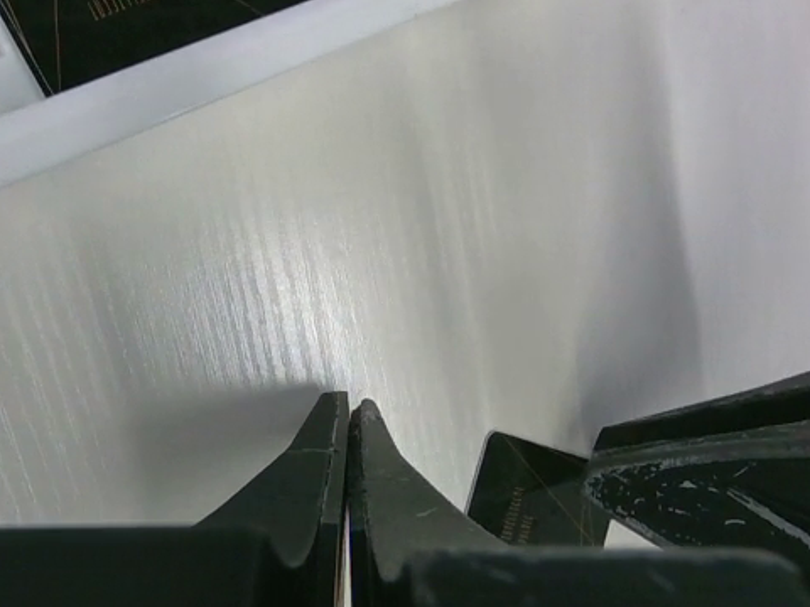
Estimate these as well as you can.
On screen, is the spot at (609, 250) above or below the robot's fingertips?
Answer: above
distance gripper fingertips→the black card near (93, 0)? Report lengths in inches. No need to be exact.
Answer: 4
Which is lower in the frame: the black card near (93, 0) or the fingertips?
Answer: the fingertips
